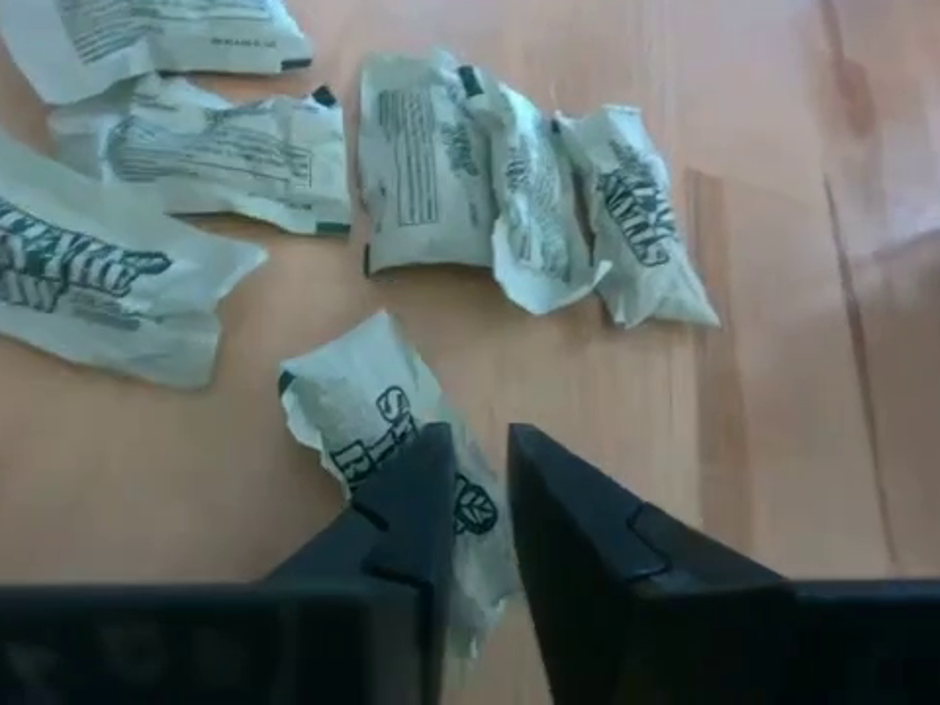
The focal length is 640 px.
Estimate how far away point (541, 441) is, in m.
0.10
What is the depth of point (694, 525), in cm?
11.9
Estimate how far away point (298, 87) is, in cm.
13.5
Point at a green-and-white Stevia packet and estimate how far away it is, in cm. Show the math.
Location: (87, 46)
Opposite edges: (10, 51), (310, 51)
Size in the image = 310 - 10 = 300 px
Real size ≈ 5.4 cm
Distance from the camera = focal length · real size / size in the image = 640 · 5.4 / 300 = 11.5 cm
